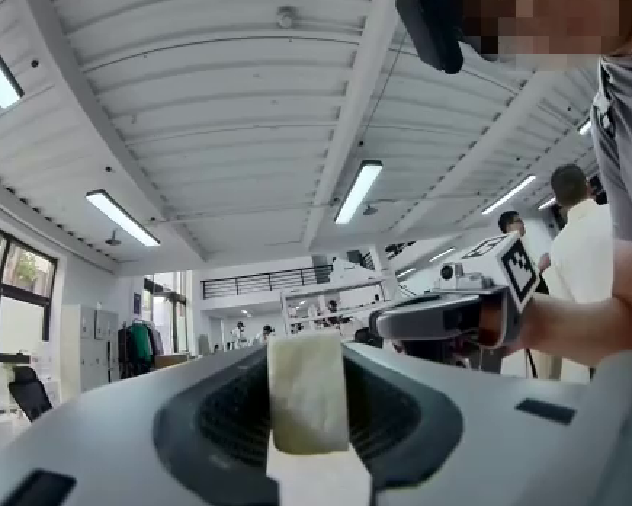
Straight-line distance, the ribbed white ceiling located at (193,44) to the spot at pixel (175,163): 1.13 m.
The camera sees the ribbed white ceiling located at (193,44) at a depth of 0.87 m.
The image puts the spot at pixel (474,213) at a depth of 4.32 m.
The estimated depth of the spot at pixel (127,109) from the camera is 1.08 m.
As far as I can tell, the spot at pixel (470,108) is 1.77 m from the camera.
